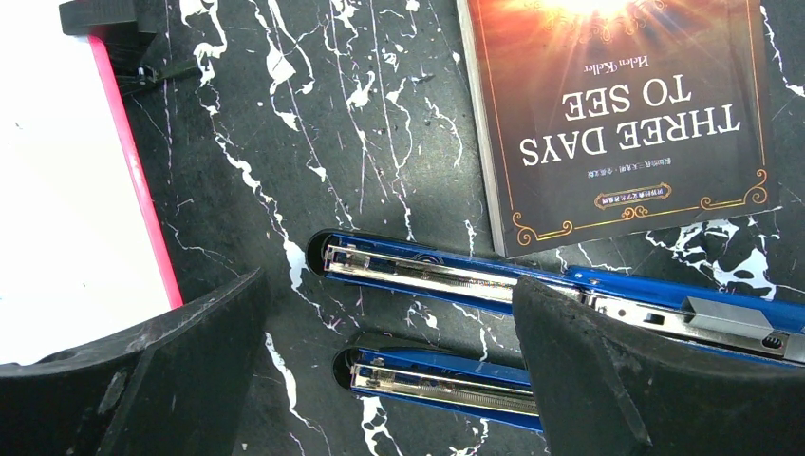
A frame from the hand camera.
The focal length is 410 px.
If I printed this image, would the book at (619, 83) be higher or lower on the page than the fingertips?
Higher.
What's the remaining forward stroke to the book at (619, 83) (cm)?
10.5 cm.
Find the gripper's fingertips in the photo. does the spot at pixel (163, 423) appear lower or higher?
Lower.
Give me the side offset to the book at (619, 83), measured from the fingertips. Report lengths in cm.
Right: 11.5 cm.
